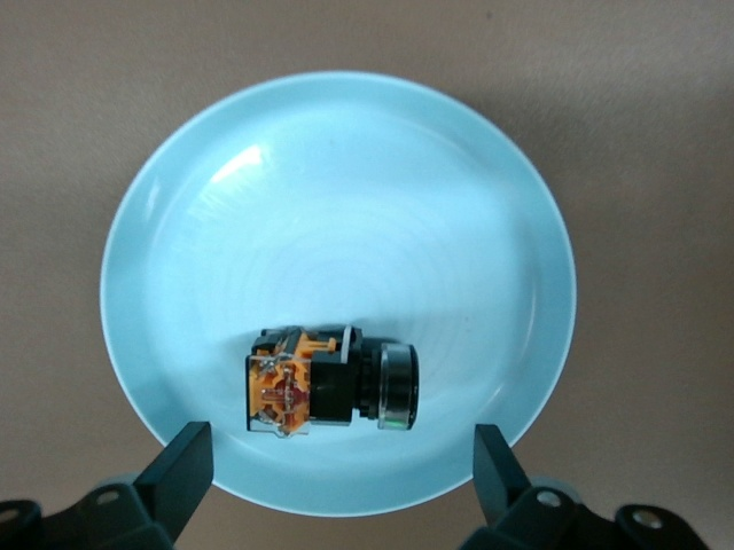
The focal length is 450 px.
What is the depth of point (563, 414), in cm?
21.7
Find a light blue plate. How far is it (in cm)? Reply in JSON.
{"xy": [325, 197], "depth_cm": 17.8}
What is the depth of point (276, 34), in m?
0.16
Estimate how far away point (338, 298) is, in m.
0.19
